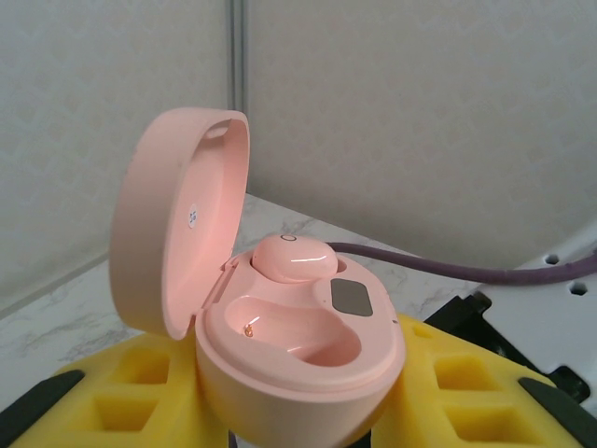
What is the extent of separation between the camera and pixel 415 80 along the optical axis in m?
0.658

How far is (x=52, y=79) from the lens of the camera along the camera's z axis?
500 millimetres

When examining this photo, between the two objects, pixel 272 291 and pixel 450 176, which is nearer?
pixel 272 291

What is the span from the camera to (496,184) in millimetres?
664

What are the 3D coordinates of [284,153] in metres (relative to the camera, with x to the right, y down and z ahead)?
(-0.028, -0.168, 0.879)

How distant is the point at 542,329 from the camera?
151 mm

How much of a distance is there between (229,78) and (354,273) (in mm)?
821

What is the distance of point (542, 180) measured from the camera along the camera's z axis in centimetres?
62.3

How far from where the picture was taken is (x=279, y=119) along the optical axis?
2.768 feet

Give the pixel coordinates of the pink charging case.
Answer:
(280, 401)

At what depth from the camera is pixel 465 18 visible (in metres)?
0.580

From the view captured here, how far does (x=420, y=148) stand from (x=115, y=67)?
1.819 feet

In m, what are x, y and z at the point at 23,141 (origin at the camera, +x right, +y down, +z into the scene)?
(-0.373, -0.113, 0.496)

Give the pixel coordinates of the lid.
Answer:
(177, 224)

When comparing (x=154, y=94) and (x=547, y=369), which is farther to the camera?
(x=154, y=94)

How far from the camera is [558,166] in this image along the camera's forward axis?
60.3cm

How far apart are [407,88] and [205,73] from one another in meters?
0.406

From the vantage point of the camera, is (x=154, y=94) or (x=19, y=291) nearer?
(x=19, y=291)

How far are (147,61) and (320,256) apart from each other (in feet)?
2.153
